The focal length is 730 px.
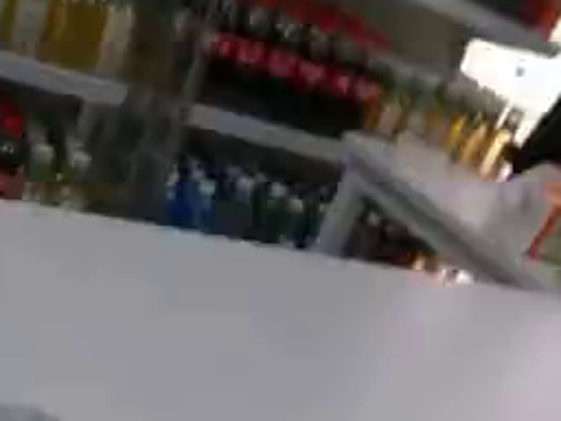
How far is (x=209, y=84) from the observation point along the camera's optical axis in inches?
55.70

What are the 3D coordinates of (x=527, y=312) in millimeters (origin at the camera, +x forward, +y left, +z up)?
(781, -264, -111)

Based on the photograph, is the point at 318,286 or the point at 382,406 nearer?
the point at 382,406

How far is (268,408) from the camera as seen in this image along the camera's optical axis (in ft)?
1.349

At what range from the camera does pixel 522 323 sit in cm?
74.2

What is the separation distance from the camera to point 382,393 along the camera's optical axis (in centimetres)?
48.3

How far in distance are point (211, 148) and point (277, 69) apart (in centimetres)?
28.3

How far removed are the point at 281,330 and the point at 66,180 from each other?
92.9 cm

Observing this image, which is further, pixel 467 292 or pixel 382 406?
pixel 467 292

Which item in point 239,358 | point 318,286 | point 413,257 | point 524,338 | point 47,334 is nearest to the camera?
point 47,334

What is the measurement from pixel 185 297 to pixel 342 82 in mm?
1084

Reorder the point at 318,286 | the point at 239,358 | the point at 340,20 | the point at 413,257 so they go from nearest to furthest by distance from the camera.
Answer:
the point at 239,358 → the point at 318,286 → the point at 340,20 → the point at 413,257

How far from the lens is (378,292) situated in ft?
2.146

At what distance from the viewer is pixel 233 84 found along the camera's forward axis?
1440 mm

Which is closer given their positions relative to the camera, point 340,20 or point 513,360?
point 513,360

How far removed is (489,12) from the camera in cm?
164.3

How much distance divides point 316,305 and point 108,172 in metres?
0.868

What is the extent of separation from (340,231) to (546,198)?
45.9 cm

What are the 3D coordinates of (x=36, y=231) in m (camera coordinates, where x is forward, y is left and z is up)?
(0.498, 0.170, -0.015)

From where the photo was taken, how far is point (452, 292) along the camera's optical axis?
741 millimetres

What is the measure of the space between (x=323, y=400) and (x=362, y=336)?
11.8 centimetres

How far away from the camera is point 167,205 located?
143.4 centimetres

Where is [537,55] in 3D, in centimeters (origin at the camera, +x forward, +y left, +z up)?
(182.4, -62.5, 37.1)
